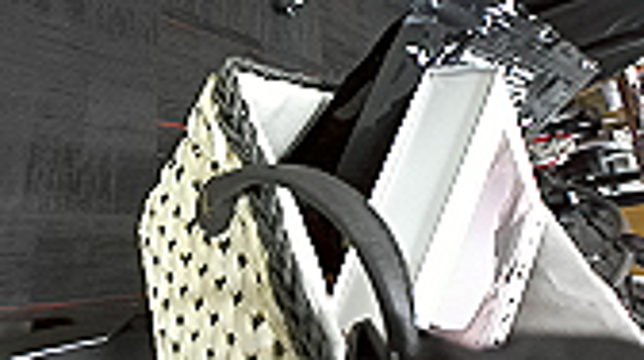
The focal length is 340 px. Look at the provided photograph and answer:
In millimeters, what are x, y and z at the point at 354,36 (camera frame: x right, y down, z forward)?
(173, -716, 1598)

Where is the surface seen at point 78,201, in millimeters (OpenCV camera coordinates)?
(-531, 26, 759)

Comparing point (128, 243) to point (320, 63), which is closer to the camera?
point (128, 243)

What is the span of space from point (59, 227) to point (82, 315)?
0.193 metres

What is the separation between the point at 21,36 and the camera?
752 millimetres

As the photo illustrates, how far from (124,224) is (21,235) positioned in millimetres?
188

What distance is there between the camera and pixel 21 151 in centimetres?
71.0

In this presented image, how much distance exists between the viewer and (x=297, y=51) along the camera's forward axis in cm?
131.6

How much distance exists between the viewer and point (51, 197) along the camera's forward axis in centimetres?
72.8

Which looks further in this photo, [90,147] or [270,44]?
[270,44]

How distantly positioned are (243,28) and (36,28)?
57.9cm

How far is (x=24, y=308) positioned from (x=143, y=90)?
562 millimetres

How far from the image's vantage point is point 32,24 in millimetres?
771

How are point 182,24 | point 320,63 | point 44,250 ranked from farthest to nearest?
point 320,63 > point 182,24 > point 44,250

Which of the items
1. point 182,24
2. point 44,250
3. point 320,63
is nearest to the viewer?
point 44,250

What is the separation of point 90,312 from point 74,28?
668mm

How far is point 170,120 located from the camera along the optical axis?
0.940 meters

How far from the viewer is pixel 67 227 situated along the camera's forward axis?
28.91 inches

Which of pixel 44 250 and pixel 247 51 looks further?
pixel 247 51

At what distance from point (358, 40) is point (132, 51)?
3.430 feet

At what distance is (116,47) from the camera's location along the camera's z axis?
0.882 meters

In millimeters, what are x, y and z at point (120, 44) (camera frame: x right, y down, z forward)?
(-512, -380, 890)

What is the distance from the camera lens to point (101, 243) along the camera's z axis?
2.529 ft
